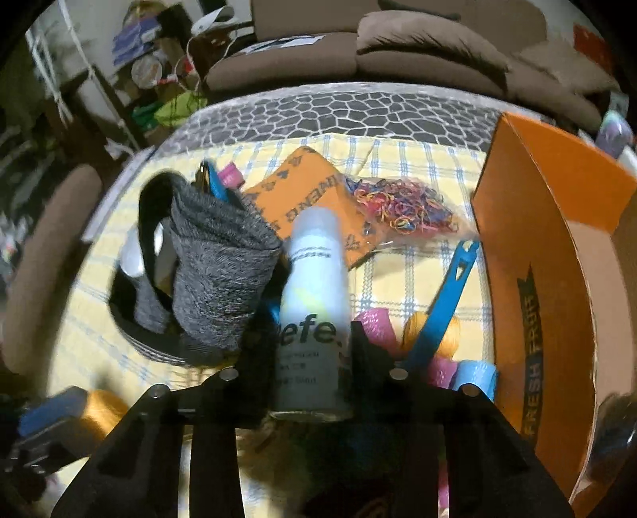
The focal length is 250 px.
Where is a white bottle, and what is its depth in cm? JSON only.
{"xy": [314, 314], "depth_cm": 9.8}
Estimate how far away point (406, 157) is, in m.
0.220
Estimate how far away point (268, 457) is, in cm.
11.0
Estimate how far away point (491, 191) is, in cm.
13.6
